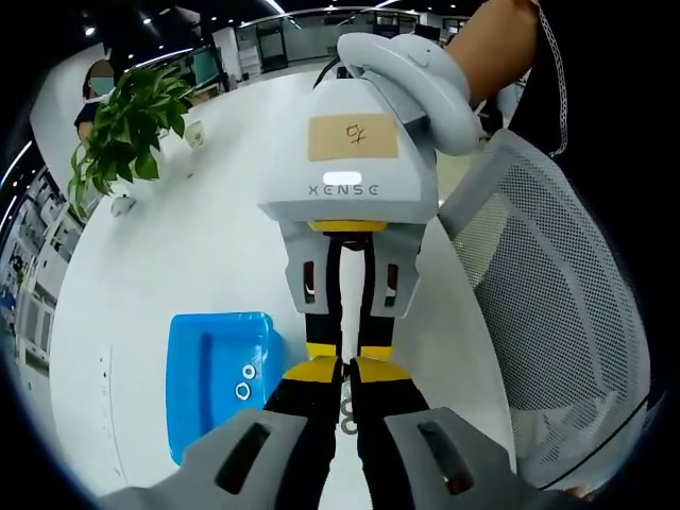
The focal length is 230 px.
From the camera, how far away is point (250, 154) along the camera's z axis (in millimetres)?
446

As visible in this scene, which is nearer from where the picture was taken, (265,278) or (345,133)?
(345,133)

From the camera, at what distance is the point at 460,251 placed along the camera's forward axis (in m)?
0.311

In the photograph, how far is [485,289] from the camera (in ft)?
1.021

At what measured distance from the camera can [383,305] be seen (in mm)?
136

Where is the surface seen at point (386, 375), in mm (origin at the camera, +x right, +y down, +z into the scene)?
(18, 51, 84)

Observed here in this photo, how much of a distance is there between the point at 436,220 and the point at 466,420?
262 millimetres

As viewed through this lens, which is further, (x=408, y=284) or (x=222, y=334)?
(x=222, y=334)

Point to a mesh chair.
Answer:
[554,320]

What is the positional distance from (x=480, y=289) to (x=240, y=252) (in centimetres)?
37.9

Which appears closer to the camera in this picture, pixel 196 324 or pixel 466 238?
pixel 196 324

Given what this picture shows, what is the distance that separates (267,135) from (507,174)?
1.754 feet

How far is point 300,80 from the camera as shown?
93.6 cm

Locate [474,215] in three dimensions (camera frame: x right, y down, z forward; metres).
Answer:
(0.180, -0.056, 0.268)

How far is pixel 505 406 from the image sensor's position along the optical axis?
0.503 ft

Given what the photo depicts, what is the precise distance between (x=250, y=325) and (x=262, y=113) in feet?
2.383

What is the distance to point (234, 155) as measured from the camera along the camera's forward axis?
45.5cm

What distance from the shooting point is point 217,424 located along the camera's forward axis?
0.160 meters
